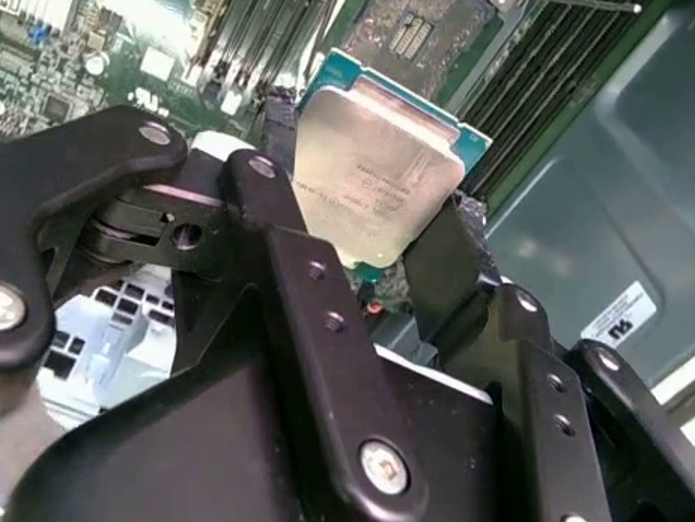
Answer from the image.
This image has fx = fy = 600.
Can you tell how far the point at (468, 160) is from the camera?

146 mm.

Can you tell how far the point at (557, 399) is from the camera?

92 mm.

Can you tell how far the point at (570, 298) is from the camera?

245 mm.

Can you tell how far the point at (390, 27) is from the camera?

257 mm.

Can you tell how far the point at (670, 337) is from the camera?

196 mm.

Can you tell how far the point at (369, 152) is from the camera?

141 mm.

